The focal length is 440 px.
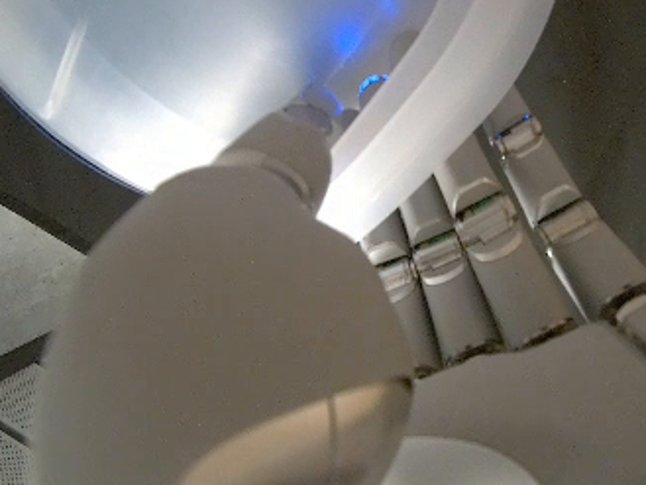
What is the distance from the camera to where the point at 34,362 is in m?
1.60

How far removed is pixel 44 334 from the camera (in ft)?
5.57

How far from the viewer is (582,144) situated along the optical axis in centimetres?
47.8

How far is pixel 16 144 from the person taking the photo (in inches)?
38.32

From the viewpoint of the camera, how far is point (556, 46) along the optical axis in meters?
0.47

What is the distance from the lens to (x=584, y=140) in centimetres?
47.6

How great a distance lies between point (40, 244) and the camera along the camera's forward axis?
152.5cm

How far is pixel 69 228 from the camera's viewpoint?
955 millimetres
